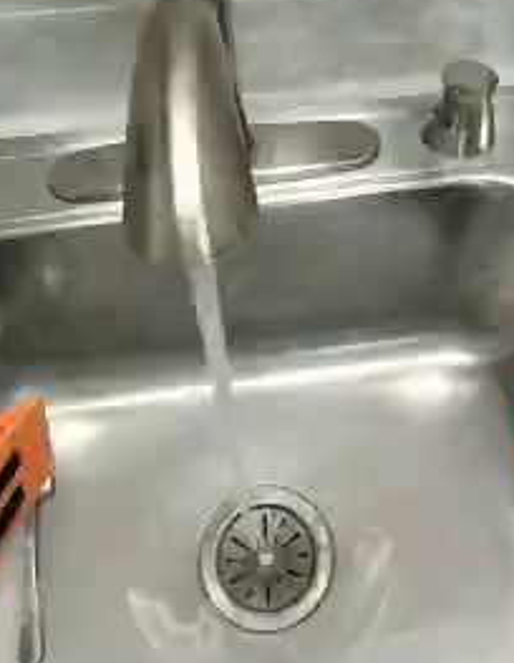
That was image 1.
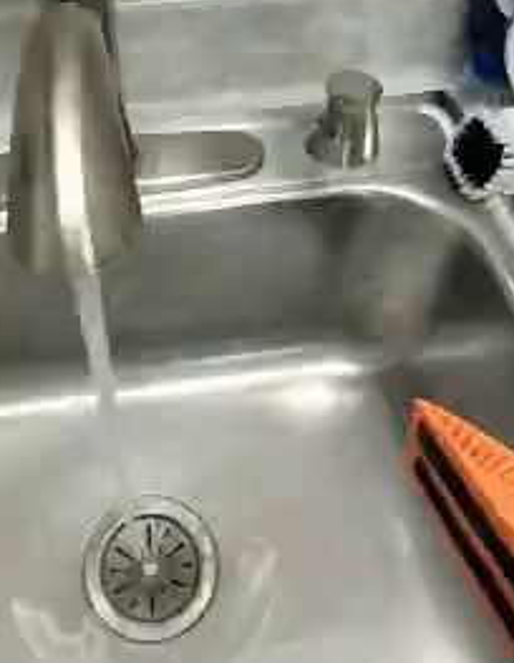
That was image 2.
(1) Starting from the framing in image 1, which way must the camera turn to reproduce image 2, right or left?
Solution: right
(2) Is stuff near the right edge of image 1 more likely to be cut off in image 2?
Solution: no
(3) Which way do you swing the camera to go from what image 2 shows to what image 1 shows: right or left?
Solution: left
